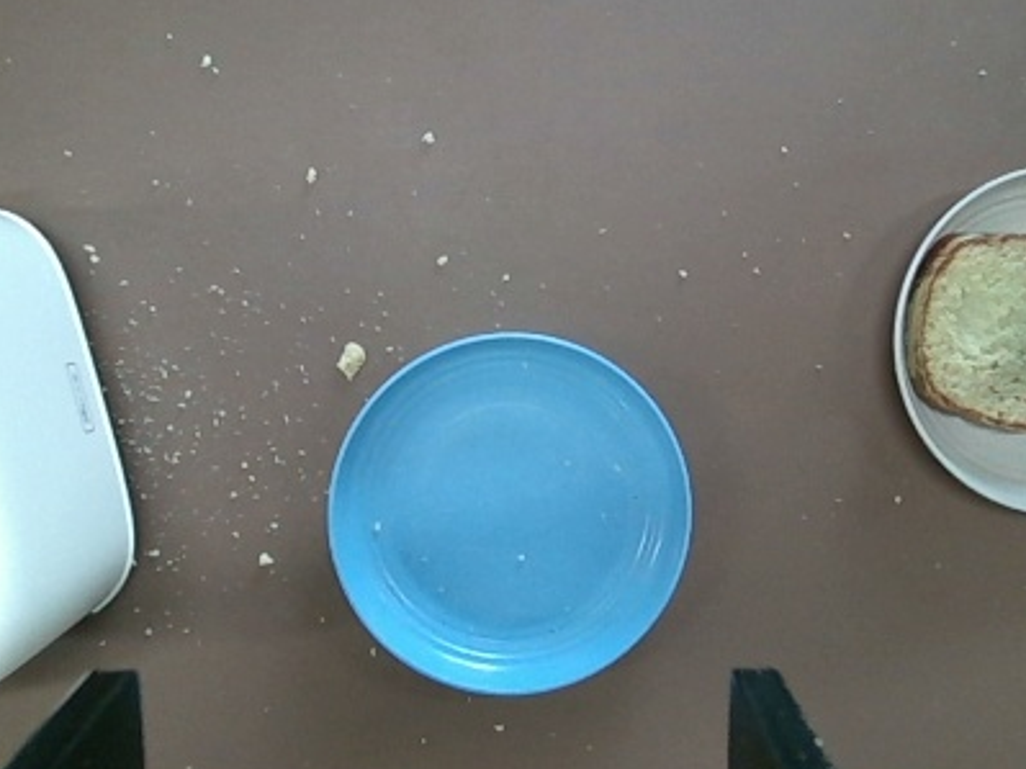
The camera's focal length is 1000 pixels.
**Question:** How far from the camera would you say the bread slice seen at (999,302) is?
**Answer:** Approximately 55.3 centimeters

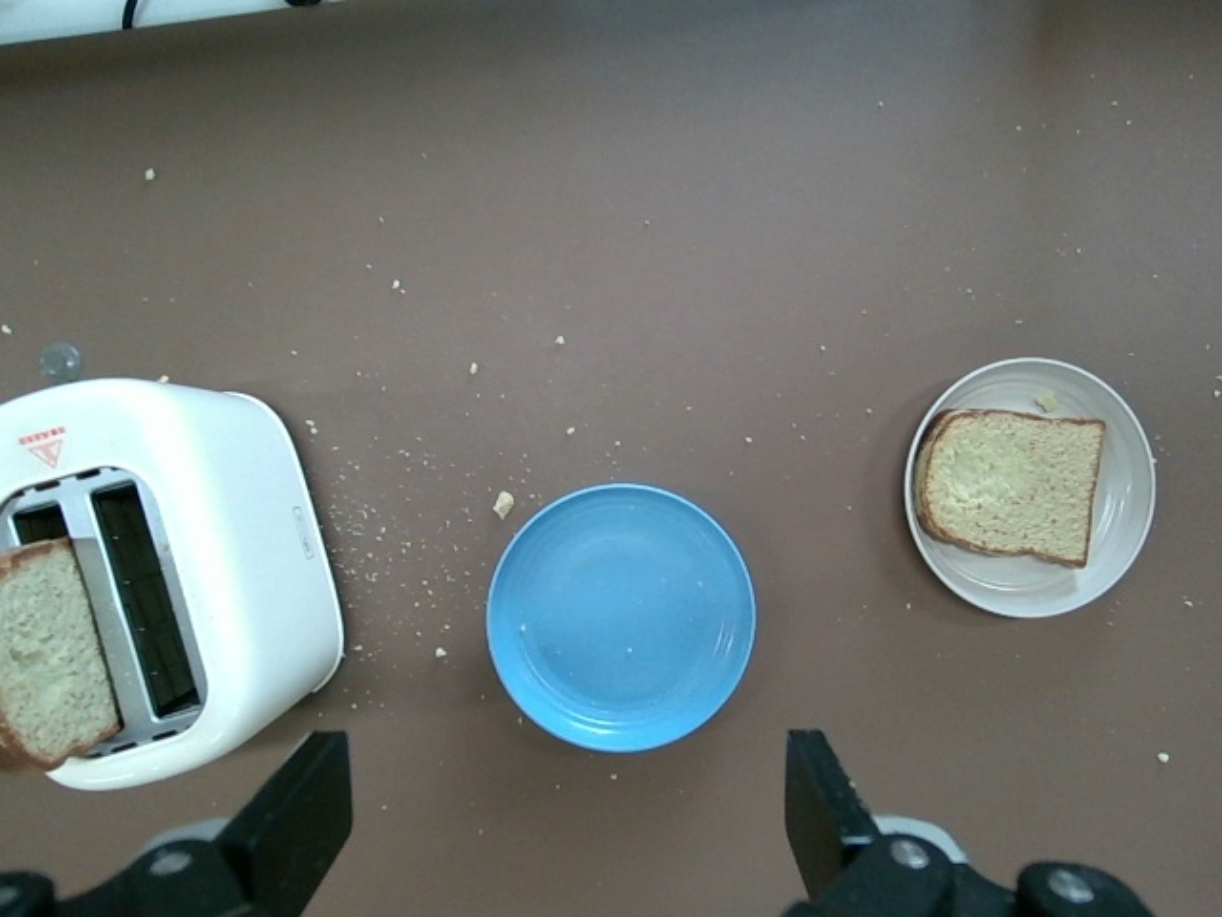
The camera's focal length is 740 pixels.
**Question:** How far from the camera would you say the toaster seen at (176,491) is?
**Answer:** Approximately 39.5 centimeters

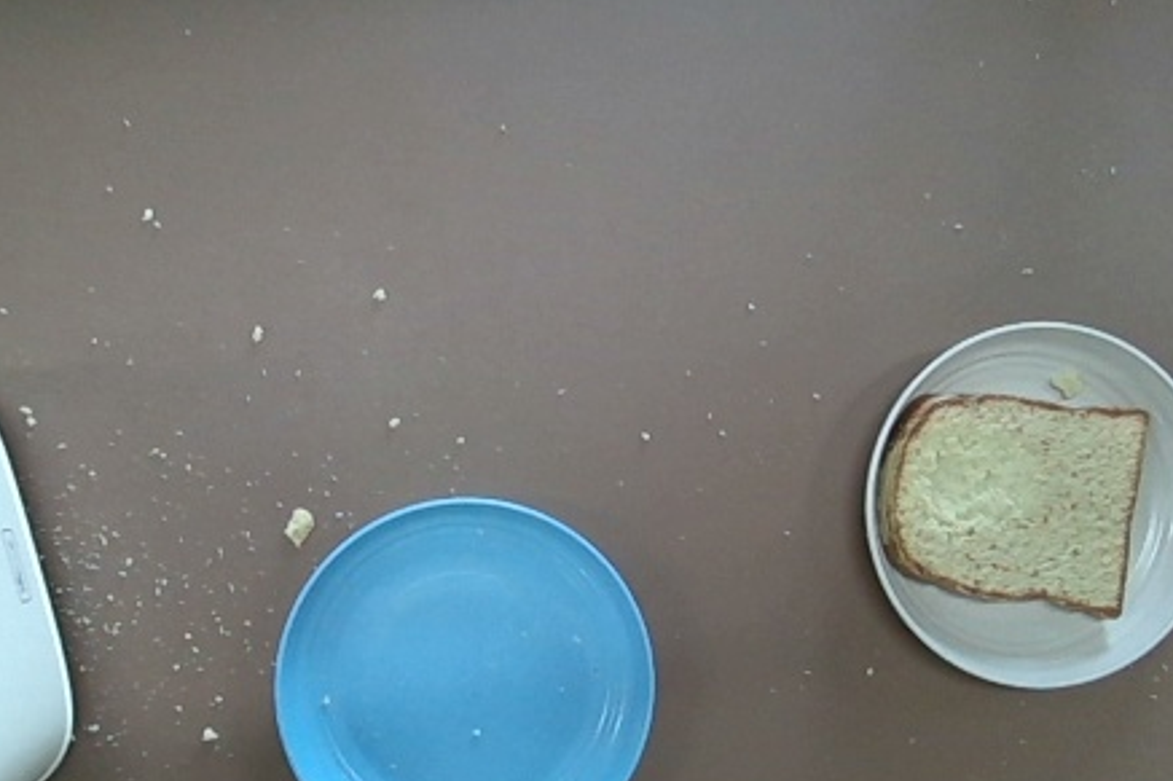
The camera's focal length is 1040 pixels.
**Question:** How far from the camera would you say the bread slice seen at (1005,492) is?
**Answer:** Approximately 55.4 centimeters

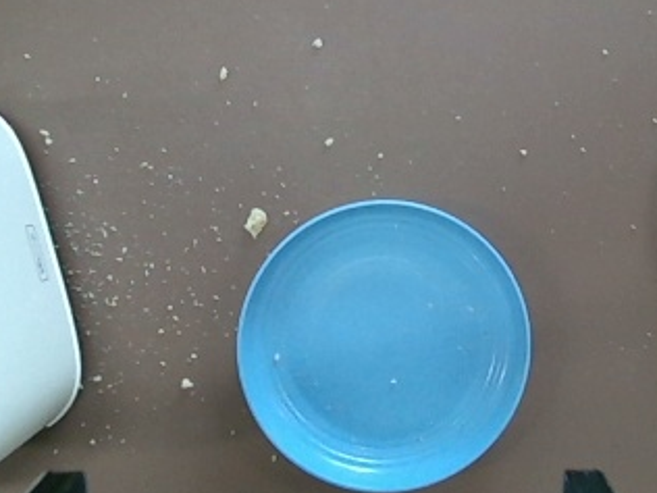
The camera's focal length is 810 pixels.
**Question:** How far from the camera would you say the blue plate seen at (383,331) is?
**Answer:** Approximately 56.0 centimeters

